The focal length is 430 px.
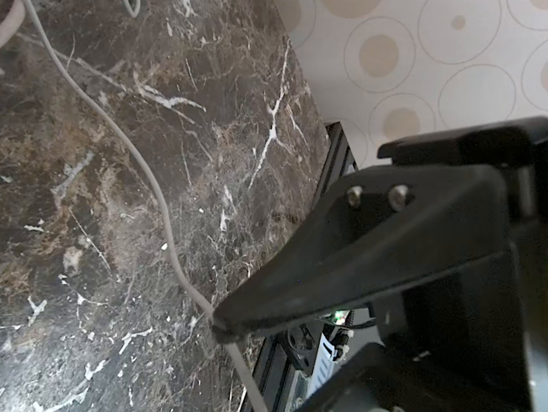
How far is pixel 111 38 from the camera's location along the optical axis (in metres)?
0.320

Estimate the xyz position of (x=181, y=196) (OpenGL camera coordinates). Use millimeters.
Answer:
(-75, 7, -349)

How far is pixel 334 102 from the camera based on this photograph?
71.4 cm

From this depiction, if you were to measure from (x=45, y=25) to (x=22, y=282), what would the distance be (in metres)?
0.150

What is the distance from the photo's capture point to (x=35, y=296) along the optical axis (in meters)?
0.228

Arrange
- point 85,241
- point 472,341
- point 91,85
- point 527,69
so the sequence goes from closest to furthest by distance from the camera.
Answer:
1. point 472,341
2. point 85,241
3. point 91,85
4. point 527,69

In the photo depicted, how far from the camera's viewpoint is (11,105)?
24.2 centimetres

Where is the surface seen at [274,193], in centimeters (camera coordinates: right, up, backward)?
(0.0, 1.2, -49.0)

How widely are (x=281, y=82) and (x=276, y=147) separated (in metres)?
0.094

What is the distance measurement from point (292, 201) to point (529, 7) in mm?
392

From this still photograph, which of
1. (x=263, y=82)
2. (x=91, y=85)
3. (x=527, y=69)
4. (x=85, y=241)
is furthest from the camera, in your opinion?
(x=527, y=69)

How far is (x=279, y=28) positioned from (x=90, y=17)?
330mm

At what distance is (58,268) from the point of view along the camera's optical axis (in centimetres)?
24.4

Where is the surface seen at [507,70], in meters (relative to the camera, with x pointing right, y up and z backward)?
(0.329, 0.177, -0.629)

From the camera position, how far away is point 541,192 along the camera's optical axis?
0.422ft

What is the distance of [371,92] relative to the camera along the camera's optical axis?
0.692 m

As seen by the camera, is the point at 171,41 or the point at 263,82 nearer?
the point at 171,41

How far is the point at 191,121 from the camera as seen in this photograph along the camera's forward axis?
381 millimetres

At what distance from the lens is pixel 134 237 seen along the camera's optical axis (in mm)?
297

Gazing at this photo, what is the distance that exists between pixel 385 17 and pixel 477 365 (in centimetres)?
58.1

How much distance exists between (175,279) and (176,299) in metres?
0.014

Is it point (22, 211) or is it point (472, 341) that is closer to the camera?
point (472, 341)
